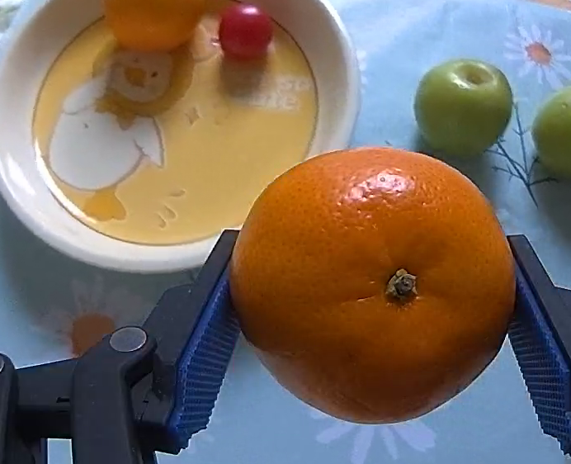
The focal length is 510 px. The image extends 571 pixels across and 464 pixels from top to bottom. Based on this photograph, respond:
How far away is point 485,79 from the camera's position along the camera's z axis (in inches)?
9.16

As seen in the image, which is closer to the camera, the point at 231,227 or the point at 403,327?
the point at 403,327

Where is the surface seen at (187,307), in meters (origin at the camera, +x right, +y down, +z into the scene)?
(-0.019, 0.015, 0.095)

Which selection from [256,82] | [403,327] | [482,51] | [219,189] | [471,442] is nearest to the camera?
[403,327]

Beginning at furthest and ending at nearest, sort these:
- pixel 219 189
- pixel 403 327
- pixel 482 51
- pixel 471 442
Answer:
pixel 482 51 → pixel 219 189 → pixel 471 442 → pixel 403 327

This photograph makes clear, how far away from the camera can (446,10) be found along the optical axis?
305 mm

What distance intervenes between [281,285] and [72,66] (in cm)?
24.6

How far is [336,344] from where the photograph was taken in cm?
8.4

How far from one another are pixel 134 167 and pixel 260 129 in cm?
6.9

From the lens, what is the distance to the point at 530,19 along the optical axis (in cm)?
30.5

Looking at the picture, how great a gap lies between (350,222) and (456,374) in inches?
1.34

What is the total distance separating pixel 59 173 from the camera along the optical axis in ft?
0.82

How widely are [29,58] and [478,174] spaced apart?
0.26 meters

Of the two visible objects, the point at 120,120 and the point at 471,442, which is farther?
the point at 120,120

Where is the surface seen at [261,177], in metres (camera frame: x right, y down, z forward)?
(-0.012, -0.027, 0.253)

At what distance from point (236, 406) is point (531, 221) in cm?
17.9

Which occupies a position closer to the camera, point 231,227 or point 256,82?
point 231,227

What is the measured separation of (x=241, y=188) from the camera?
0.25m

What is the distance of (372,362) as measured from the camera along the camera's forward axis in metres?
0.08

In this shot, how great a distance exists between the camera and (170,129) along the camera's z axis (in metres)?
0.26

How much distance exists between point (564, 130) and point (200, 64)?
20.3cm

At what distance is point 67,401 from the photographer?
7.9 cm

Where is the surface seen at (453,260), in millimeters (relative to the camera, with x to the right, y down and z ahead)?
(29, 6, 86)
